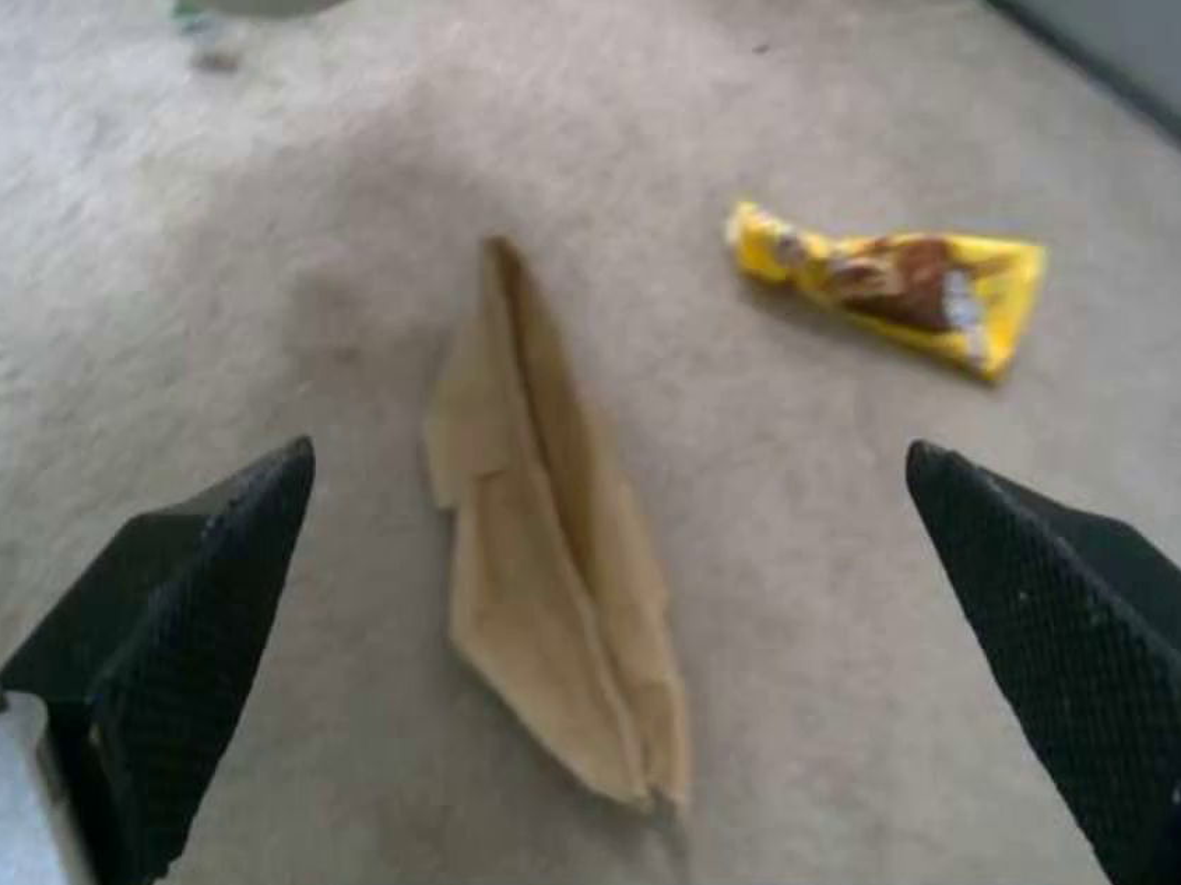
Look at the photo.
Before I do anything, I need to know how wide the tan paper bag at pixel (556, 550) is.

8.6 centimeters

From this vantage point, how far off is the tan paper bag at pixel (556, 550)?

29.0 centimeters

